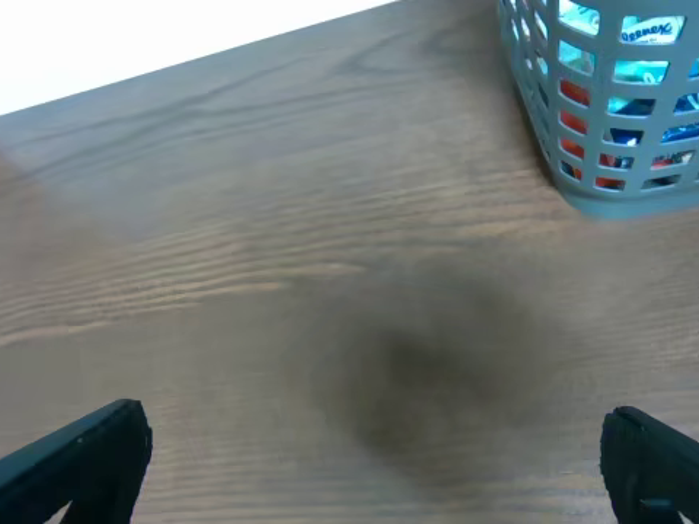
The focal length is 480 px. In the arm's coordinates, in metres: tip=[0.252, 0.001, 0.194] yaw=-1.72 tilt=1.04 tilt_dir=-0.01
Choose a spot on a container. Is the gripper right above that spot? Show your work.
Container: pixel (663, 108)
Going straight down, the gripper lands at: (450, 514)
Error right in the picture ≈ 0.124 m
Error up in the picture ≈ 0.163 m
Picture right, in the arm's axes = (cos(yaw), sin(yaw)) = (cos(-1.72), sin(-1.72)) = (-0.149, -0.989)
Picture up, in the arm's axes = (-sin(yaw), cos(yaw)) = (0.989, -0.149)
Move = error right * picture right + error up * picture up = 0.124 * (-0.149, -0.989) + 0.163 * (0.989, -0.149) = (0.143, -0.147) m
Goal = tip + move = (0.252, 0.001) + (0.143, -0.147) = (0.395, -0.146) m
Distance to move = sqrt(0.143^2 + (-0.147)^2) = 0.205 m
Lined up (within 0.02 m)? 0.205 >= 0.02, so no
